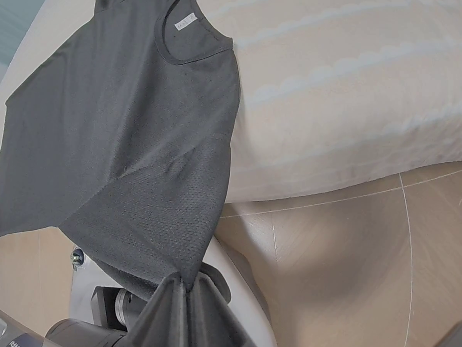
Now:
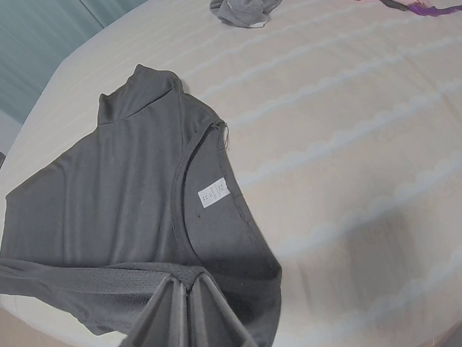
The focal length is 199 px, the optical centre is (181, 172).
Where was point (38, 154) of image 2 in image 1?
[36, 60]
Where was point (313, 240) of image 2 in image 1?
[256, 34]
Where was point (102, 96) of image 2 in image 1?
out of view
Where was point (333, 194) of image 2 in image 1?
[271, 12]
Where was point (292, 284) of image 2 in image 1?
[242, 58]
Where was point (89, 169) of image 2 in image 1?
[87, 43]
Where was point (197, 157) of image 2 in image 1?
[175, 9]
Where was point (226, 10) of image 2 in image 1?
out of view
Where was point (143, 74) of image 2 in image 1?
out of view
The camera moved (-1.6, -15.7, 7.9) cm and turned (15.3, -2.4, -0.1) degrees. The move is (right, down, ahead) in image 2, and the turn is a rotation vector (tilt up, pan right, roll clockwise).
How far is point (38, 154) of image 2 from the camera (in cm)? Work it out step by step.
Match in image 1: (36, 60)
Lens distortion: too large to triangulate
Depth ≈ 51.1 cm
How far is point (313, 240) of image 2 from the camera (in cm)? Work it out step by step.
Match in image 1: (256, 34)
Lens distortion: too large to triangulate
Depth ≈ 14.3 cm
